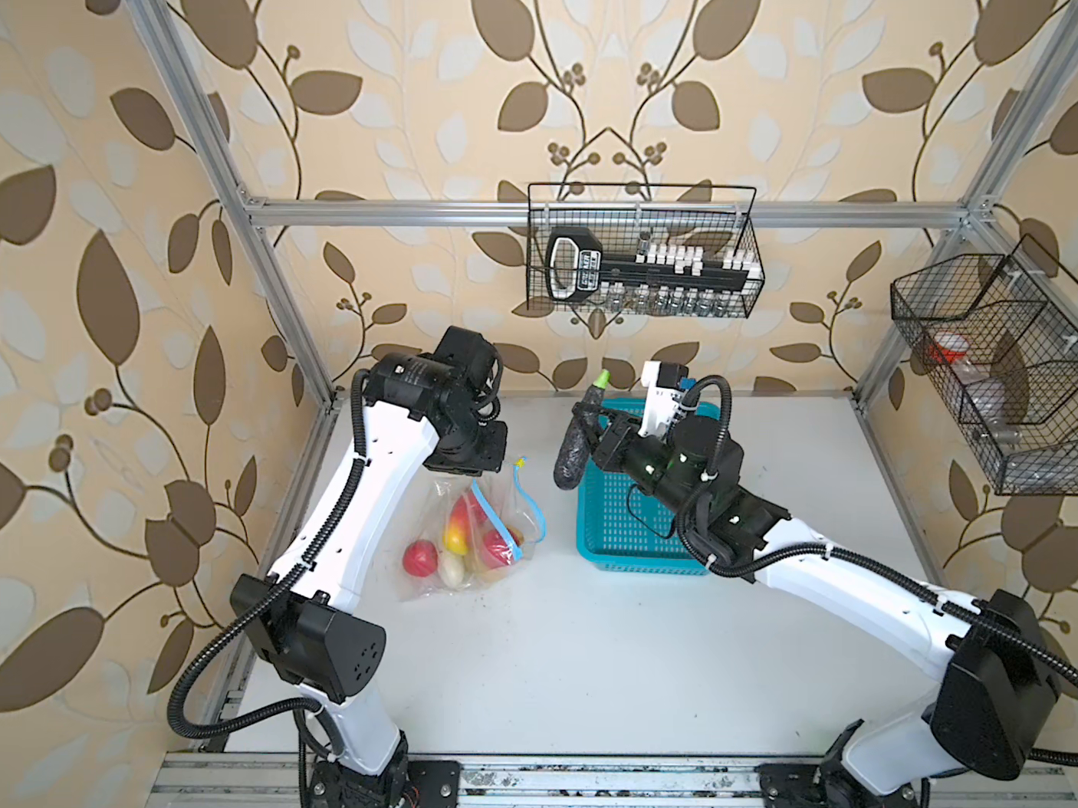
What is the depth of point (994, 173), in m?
0.864
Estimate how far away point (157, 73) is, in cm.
77.0
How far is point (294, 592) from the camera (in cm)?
44.4
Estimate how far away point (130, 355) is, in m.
0.717
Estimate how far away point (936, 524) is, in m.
1.060
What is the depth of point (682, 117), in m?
0.835
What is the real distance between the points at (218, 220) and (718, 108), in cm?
79.5
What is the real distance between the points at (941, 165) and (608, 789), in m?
1.058
